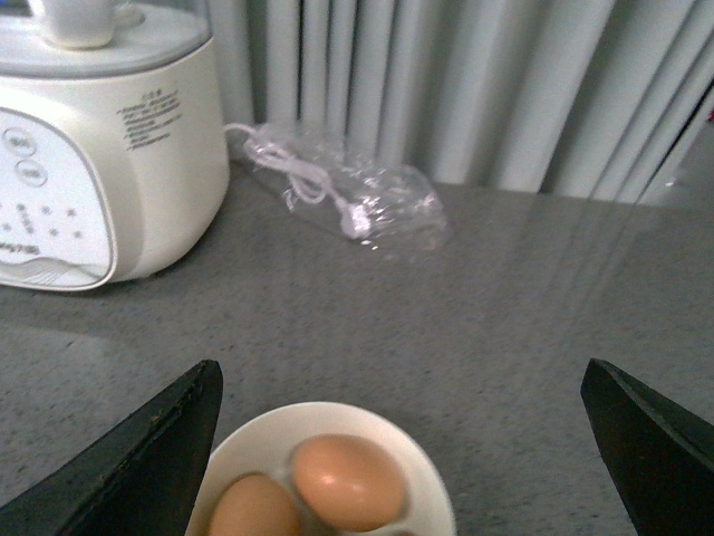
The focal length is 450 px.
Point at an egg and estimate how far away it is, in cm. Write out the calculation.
Location: (348, 479)
Edges: (293, 482), (404, 482)
Size in pixels = 404 - 293 = 111 px
Actual size ≈ 5.4 cm
Depth = focal length * actual size / size in pixels = 450 * 5.4 / 111 = 21.9 cm
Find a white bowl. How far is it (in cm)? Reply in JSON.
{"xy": [261, 446], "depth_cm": 22.1}
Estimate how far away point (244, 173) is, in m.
0.528
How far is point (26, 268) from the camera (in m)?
0.302
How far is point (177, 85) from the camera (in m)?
0.294
